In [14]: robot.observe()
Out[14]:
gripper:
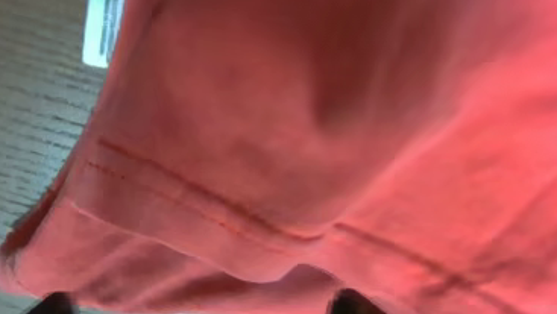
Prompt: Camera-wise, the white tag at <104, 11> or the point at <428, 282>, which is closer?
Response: the white tag at <104, 11>

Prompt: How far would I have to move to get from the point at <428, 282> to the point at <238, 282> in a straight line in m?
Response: 0.064 metres

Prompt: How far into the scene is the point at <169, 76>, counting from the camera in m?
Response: 0.127 metres

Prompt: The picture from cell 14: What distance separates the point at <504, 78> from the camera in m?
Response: 0.149 metres

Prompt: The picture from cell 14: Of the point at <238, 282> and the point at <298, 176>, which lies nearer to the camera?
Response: the point at <298, 176>

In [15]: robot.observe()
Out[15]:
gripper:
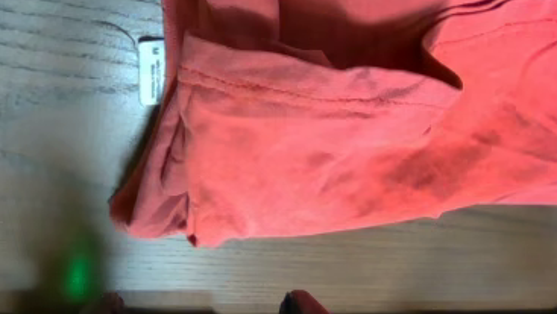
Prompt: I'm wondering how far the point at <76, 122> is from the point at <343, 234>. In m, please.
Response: 0.179 metres

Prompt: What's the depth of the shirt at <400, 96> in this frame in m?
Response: 0.185 metres

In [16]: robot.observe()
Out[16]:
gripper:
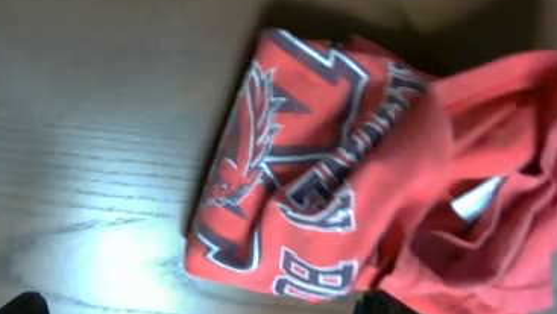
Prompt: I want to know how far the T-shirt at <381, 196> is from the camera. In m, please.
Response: 0.270 metres

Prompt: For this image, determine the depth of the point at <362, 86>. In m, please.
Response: 0.286 metres

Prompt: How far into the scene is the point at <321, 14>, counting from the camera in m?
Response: 0.299 metres

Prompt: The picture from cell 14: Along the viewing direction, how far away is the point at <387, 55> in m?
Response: 0.130 metres

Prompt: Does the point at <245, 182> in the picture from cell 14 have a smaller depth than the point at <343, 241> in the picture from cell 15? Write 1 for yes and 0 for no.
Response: 1

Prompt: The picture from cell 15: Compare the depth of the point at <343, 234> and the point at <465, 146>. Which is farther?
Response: the point at <343, 234>

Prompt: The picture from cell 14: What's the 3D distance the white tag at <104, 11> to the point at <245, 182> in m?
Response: 0.064 metres

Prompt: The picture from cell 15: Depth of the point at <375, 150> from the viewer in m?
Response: 0.227 metres

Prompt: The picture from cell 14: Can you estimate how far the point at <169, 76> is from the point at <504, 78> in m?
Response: 0.094 metres

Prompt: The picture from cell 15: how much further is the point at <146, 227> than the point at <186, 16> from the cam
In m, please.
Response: 0.062 metres

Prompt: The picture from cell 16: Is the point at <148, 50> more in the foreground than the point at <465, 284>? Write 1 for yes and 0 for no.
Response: 1

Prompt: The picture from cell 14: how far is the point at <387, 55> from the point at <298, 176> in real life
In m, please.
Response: 0.039 metres

